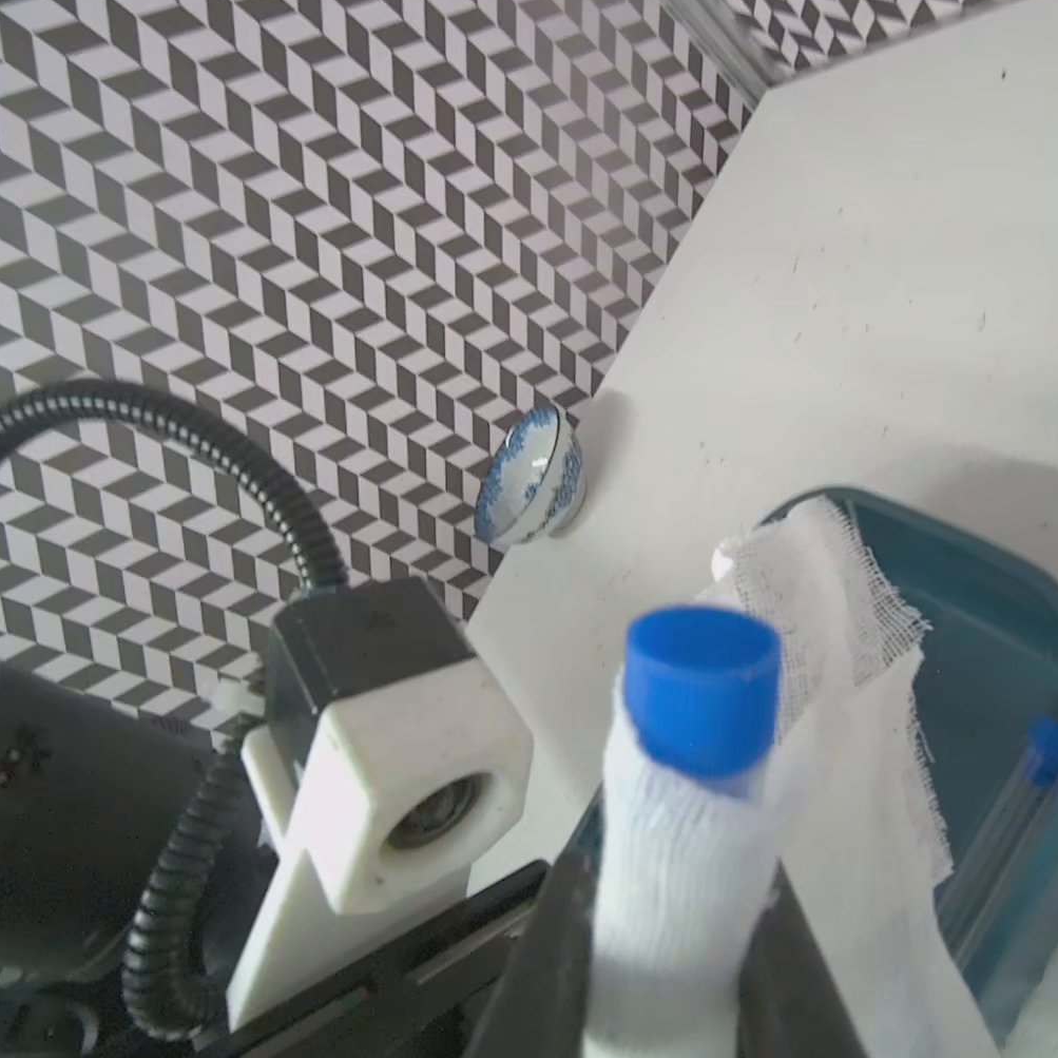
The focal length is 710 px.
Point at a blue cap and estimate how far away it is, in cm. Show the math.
Location: (703, 690)
Opposite edges: (690, 778), (709, 605)
Apparent size = sqrt((709 - 690)**2 + (778 - 605)**2) = 174 px
Actual size ~ 1.9 cm
Distance = focal length * actual size / apparent size = 710 * 1.9 / 174 = 7.8 cm
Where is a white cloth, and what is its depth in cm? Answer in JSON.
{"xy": [676, 858], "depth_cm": 7.0}
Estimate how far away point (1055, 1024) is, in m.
0.213
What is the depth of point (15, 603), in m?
0.537
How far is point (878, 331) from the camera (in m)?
0.407
